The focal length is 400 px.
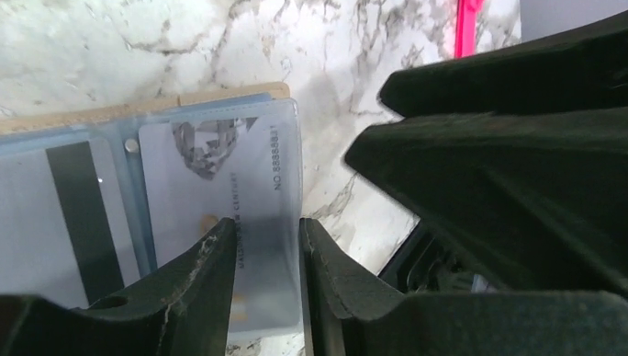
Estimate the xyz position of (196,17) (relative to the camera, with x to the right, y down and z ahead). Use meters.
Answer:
(-0.048, -0.066, 0.159)

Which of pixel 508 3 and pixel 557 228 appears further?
pixel 508 3

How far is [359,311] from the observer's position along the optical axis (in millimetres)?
67

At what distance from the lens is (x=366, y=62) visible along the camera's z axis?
9.99 inches

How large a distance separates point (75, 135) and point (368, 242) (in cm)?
20.0

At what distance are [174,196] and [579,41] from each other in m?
0.14

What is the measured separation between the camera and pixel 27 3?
11.4 centimetres

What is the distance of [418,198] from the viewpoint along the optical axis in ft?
0.38

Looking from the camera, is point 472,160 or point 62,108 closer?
point 472,160

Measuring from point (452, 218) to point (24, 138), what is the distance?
0.13 metres

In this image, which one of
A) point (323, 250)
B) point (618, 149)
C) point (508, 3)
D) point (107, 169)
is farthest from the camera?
point (508, 3)

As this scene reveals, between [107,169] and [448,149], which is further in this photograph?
[107,169]

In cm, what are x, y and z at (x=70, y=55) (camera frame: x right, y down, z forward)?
(-8.0, -4.0, 12.4)

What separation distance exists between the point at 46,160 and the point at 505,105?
15.0cm

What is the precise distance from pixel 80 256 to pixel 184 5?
101 millimetres

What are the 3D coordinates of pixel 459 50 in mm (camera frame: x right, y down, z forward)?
(128, -113, 358)

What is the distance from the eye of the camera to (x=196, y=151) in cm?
14.7

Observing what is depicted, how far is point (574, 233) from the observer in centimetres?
10.0

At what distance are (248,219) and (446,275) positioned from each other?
248 millimetres

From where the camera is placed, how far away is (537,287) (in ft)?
0.37

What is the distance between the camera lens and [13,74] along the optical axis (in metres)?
0.11

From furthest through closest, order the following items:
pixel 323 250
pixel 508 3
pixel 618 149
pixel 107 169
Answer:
pixel 508 3 > pixel 107 169 > pixel 323 250 > pixel 618 149

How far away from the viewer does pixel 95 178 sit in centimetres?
12.7
